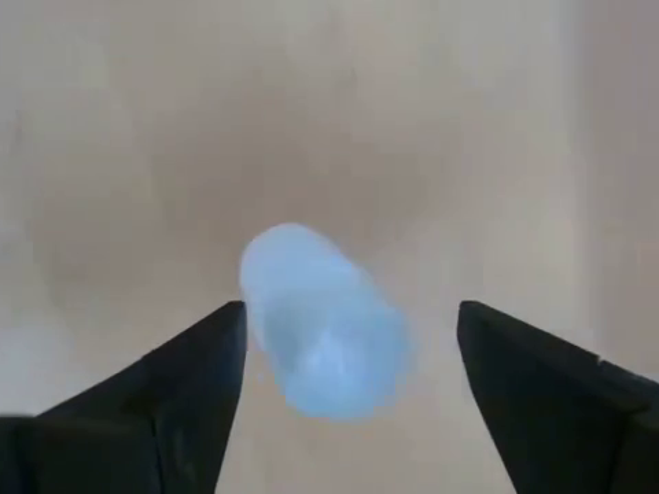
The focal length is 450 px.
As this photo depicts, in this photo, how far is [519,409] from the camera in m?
0.08

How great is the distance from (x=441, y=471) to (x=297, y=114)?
0.16 meters

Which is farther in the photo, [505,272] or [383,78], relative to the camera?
[505,272]

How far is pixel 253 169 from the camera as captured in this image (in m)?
0.14

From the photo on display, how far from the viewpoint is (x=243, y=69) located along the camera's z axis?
132 millimetres

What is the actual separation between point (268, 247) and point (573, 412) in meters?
0.10

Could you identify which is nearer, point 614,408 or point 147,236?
point 614,408

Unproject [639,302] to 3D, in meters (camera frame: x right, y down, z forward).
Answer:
(0.118, 0.021, 0.170)

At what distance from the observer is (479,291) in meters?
0.16

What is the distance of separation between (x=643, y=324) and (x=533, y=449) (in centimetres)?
12.9

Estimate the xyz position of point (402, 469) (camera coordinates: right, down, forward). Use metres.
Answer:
(0.031, 0.094, 0.185)

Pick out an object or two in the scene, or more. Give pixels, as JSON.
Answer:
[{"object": "loose bottle", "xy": [324, 323]}]

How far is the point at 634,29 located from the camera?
0.14 m

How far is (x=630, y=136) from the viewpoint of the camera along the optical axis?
0.15 meters

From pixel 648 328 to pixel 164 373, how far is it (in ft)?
0.61

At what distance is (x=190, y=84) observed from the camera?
132 millimetres

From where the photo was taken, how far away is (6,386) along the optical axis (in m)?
0.16

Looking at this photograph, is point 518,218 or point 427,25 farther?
point 518,218
